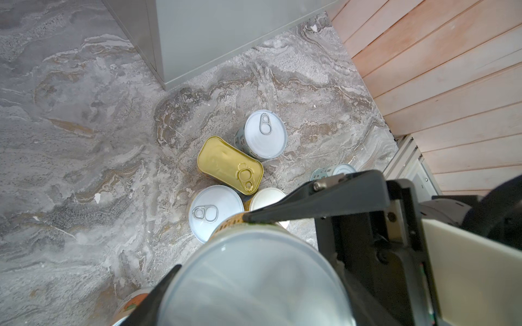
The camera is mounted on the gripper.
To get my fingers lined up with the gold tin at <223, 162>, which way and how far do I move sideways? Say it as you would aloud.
left forty-four millimetres
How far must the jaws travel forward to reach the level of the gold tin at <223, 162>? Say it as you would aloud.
one hundred eighty-seven millimetres
